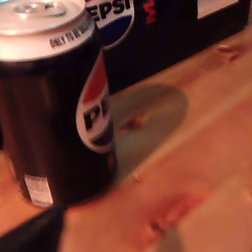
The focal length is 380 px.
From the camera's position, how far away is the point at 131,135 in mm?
284

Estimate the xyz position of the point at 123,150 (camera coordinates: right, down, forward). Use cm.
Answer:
(-0.2, 1.7, 27.2)

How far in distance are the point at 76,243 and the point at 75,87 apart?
0.09 meters

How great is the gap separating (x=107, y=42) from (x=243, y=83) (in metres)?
0.12

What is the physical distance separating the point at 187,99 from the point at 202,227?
128mm

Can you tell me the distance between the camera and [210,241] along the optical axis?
0.684ft

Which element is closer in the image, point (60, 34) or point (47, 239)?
point (47, 239)

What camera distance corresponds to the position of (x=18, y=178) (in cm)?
22.1

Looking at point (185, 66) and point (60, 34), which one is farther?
point (185, 66)

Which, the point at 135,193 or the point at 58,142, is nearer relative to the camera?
the point at 58,142

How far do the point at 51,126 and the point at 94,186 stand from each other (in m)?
0.06

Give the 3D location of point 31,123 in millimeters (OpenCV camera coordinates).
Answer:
(-45, -1, 187)

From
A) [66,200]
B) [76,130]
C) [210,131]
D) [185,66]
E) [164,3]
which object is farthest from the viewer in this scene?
[185,66]

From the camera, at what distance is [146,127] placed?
0.29m

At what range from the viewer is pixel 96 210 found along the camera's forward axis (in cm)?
23.2

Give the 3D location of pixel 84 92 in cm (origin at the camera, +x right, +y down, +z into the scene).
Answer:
(-2.0, -1.6, 18.7)

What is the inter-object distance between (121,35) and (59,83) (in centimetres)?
14.0

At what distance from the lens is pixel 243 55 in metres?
0.37

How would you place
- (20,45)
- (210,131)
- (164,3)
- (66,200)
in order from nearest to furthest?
(20,45) → (66,200) → (210,131) → (164,3)

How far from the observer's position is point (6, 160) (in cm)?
27.3

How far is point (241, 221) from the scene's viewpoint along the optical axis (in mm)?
217

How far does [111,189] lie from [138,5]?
0.15 meters

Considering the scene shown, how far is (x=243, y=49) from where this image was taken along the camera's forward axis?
374 mm
